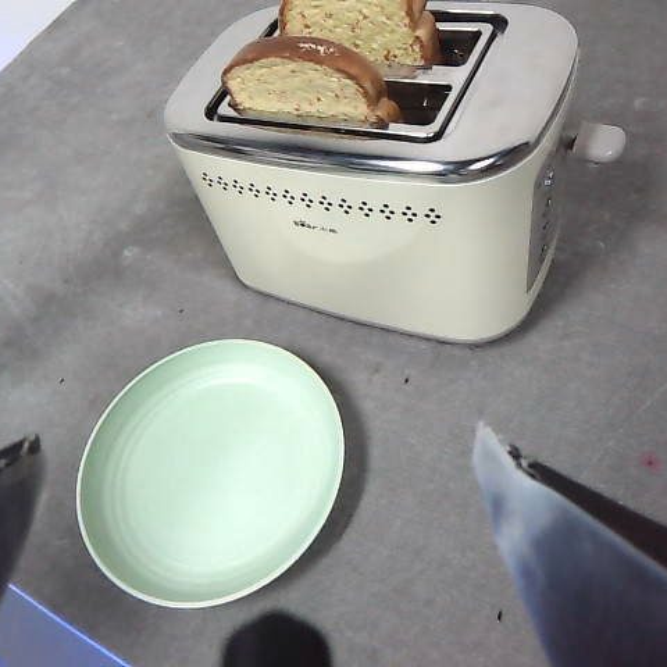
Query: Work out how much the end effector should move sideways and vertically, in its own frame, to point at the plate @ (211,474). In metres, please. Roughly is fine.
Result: It's 0.04 metres to the left and 0.19 metres down in the gripper's frame.
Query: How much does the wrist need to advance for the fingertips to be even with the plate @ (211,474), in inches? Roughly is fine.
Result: Close to 11 inches.
